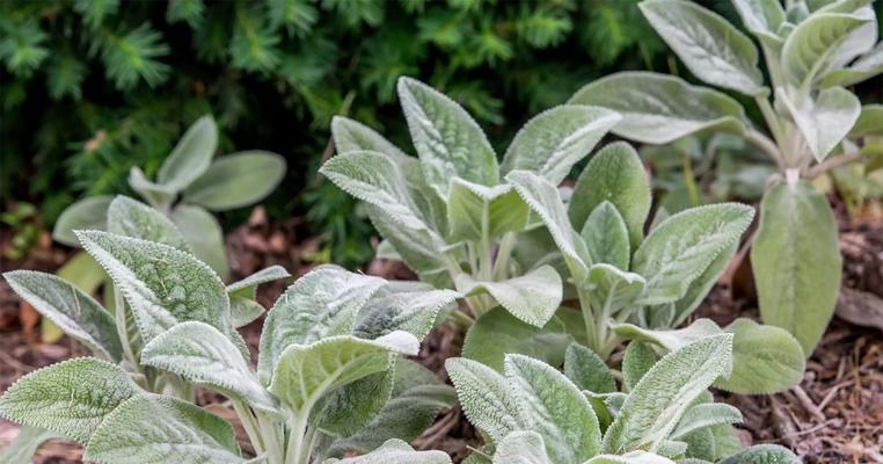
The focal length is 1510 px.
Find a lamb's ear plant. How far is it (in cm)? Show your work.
Position in the image: (642, 269)
Endpoints: (508, 179), (802, 364)
Span in the image = √((802 − 508)² + (364 − 179)²) = 347 px
Actual span ≈ 23.2 cm
Distance = focal length × actual span ÷ span in the image = 1510 × 23.2 ÷ 347 = 101.0 cm
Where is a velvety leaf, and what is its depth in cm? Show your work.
Position in the image: (662, 106)
Endpoints: (574, 94), (743, 117)
Span in the image = √((743 − 574)² + (117 − 94)²) = 171 px
Actual span ≈ 12.9 cm
Distance = focal length × actual span ÷ span in the image = 1510 × 12.9 ÷ 171 = 113.9 cm
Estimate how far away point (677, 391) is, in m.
0.875
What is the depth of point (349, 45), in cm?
133.4
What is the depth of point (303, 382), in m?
0.874
